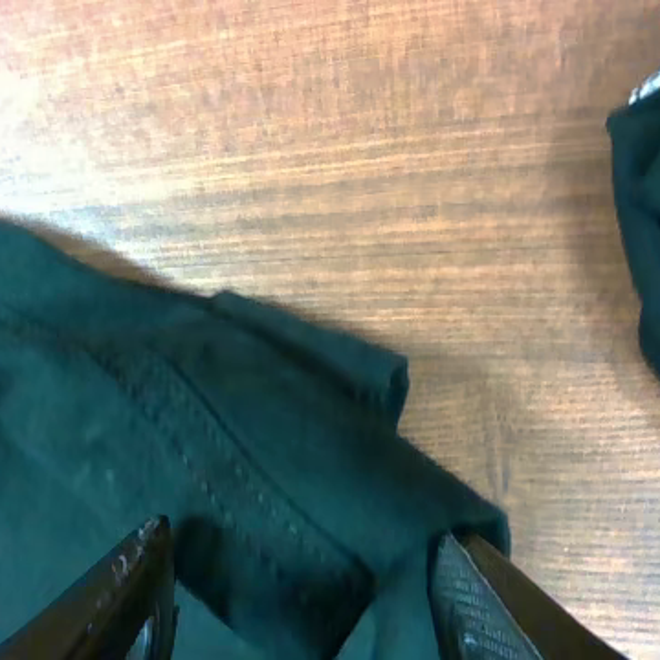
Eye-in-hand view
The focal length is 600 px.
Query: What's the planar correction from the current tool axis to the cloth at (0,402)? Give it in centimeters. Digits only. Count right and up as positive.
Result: [-9.3, -2.1]
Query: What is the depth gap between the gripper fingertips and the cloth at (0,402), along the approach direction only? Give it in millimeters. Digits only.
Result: 76
